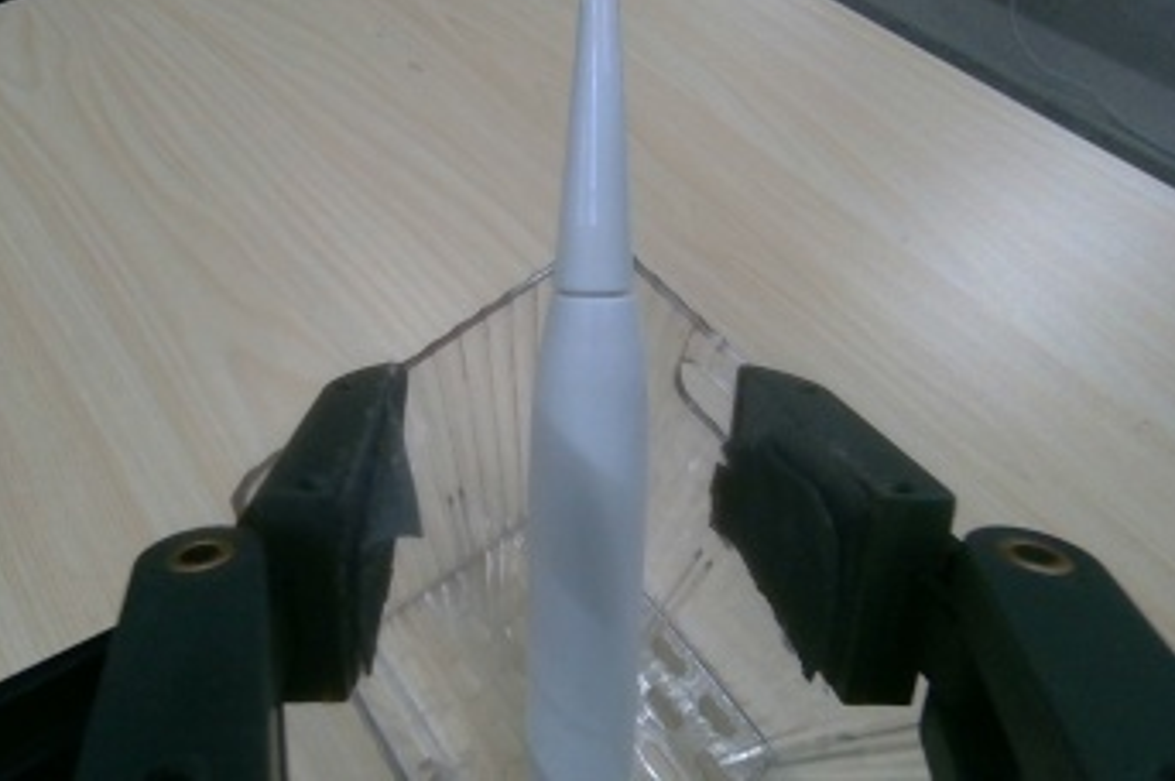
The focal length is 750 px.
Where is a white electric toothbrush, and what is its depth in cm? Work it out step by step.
Pixel: (590, 474)
Edges: (539, 369), (645, 369)
Size in the image = 645 - 539 = 106 px
Physical size ≈ 2.0 cm
Distance = focal length * physical size / size in the image = 750 * 2.0 / 106 = 14.2 cm
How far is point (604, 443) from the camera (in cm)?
13.5
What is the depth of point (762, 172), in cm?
32.2
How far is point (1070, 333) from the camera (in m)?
0.28
